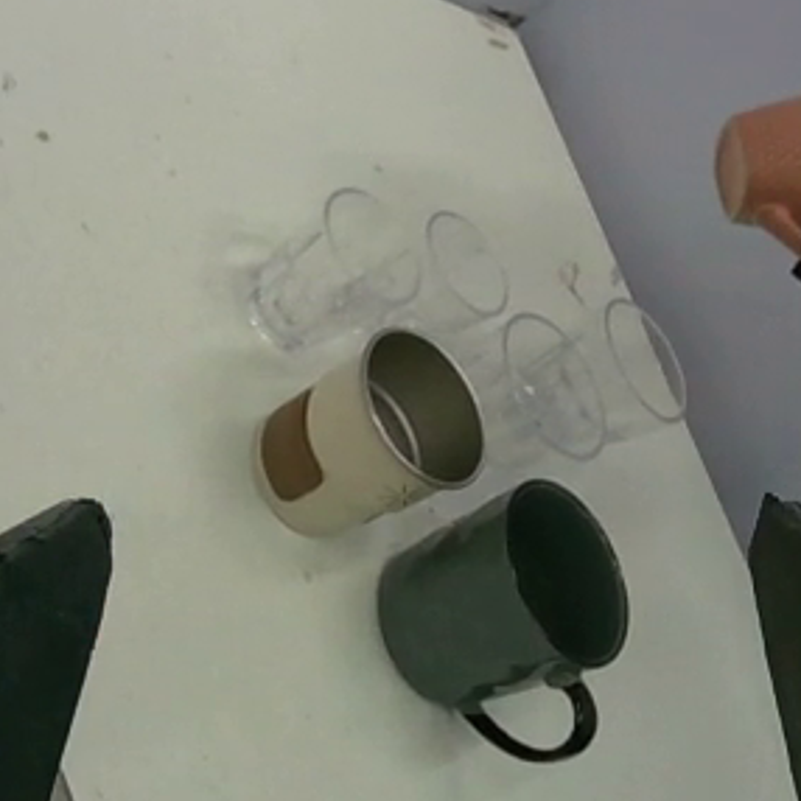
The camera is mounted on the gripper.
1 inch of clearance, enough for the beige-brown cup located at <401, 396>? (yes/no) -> no
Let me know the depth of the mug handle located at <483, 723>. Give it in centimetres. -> 51.2 centimetres
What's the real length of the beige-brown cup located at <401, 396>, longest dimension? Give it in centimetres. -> 10.6 centimetres
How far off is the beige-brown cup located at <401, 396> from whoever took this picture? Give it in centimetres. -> 52.1 centimetres
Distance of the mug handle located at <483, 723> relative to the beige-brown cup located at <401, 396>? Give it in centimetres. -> 15.9 centimetres
